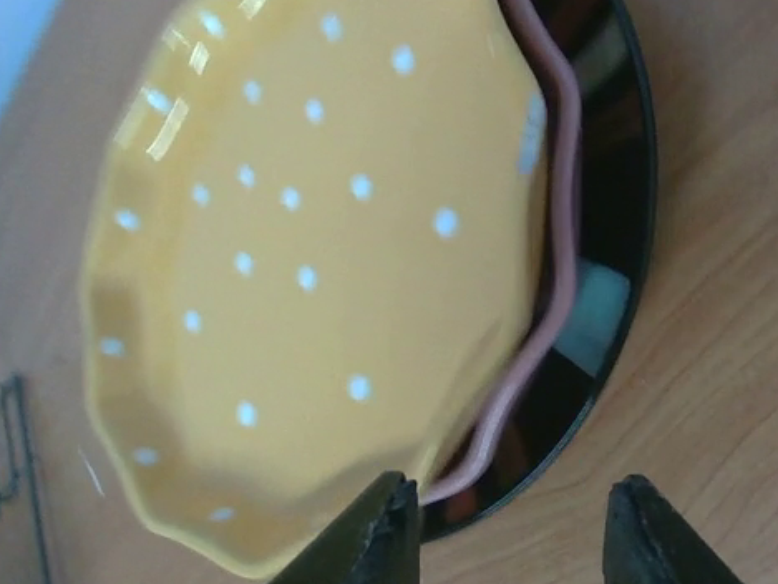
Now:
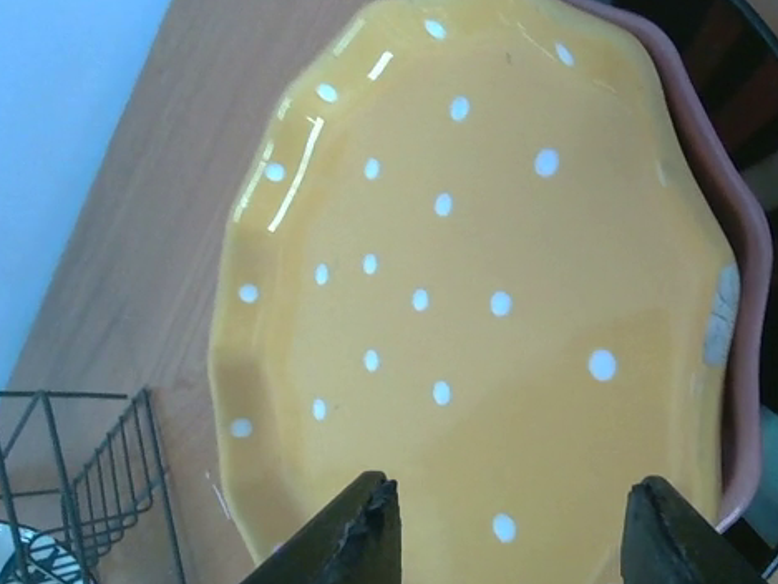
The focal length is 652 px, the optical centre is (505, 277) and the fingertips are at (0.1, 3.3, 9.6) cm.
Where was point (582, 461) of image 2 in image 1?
[427, 308]
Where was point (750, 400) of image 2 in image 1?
[564, 226]
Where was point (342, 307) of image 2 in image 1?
[217, 220]
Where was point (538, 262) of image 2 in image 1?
[394, 145]
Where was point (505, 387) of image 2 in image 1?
[362, 258]
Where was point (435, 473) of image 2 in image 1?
[298, 353]
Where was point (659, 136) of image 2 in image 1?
[488, 13]
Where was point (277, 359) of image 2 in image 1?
[153, 280]
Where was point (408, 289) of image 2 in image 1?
[280, 191]
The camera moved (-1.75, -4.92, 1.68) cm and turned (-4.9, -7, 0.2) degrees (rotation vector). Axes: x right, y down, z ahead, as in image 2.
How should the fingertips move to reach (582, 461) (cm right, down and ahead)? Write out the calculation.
Same point in image 1: (427, 308)
Lens distortion: small
Without the rotation = (427, 308) rotated by (4.9, 7, -0.2) degrees = (507, 252)
Parallax in y = 252 - 461 = -209 px
Pixels from centre = 252 - 277 = -25 px
Depth = (focal length * move down - pixels from centre * move ahead) / parallax = (652 * (-4.92) - (-25) * 1.68) / (-209) = (-3207.84 - (-42)) / (-209) = -3165.84 / (-209) = 15.1 cm
Right of the camera = (x - centre x) * depth / focal length = (582 - 505) * 15.1 / 652 = 1.8 cm
Down from the camera = (y - centre y) * depth / focal length = (461 - 277) * 15.1 / 652 = 4.3 cm
From the fingertips = (right, down, depth) - fingertips = (1.8, 4.3, 15.1) - (0.1, 3.3, 9.6) = (1.7, 1.0, 5.5) cm
Between the fingers? no
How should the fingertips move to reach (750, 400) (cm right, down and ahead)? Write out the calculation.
Same point in image 1: (564, 226)
Lens distortion: small
Without the rotation = (564, 226) rotated by (4.9, 7, -0.2) degrees = (646, 167)
Parallax in y = 167 - 400 = -233 px
Pixels from centre = 167 - 277 = -110 px
Depth = (focal length * move down - pixels from centre * move ahead) / parallax = (652 * (-4.92) - (-110) * 1.68) / (-233) = (-3207.84 - (-184.8)) / (-233) = -3023.04 / (-233) = 13.0 cm
Right of the camera = (x - centre x) * depth / focal length = (750 - 505) * 13.0 / 652 = 4.9 cm
Down from the camera = (y - centre y) * depth / focal length = (400 - 277) * 13.0 / 652 = 2.5 cm
From the fingertips = (right, down, depth) - fingertips = (4.9, 2.5, 13.0) - (0.1, 3.3, 9.6) = (4.8, -0.8, 3.4) cm
Between the fingers? no
